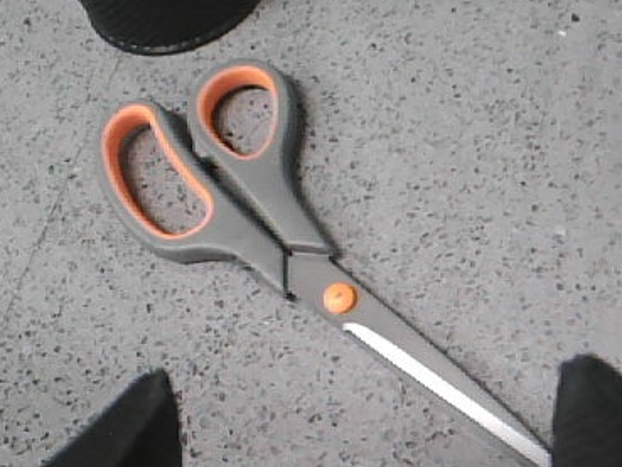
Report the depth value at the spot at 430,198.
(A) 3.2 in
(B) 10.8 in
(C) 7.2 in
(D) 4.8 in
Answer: B
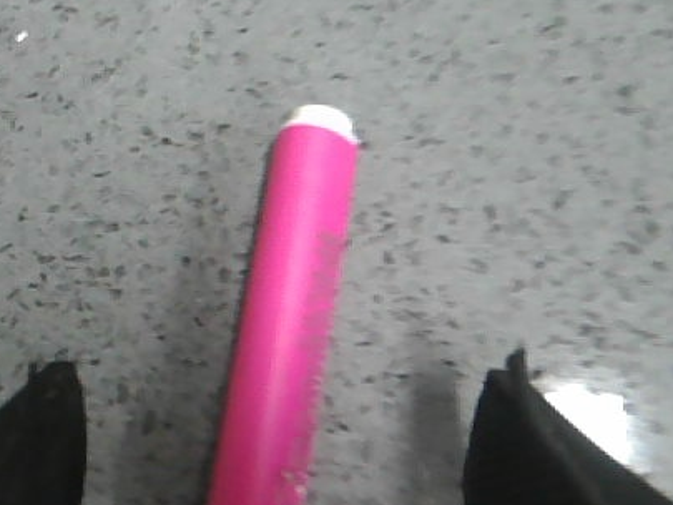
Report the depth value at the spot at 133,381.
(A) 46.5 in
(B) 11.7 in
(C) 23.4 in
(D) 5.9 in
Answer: D
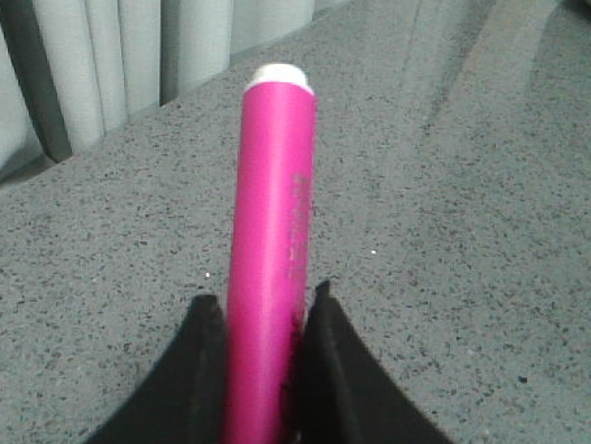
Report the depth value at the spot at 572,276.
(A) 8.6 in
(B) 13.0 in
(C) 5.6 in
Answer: B
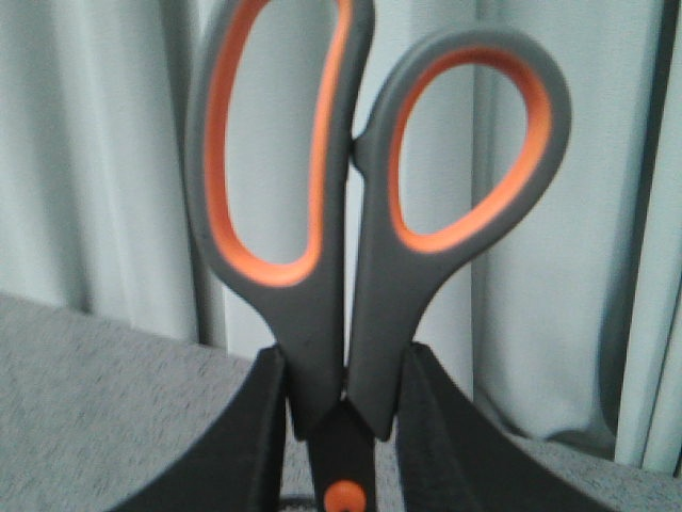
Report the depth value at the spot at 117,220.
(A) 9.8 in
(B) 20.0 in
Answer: B
